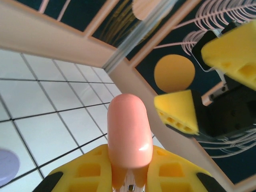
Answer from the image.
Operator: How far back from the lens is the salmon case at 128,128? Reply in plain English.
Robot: 6.9 cm.
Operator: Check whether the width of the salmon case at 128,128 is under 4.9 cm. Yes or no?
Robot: Yes
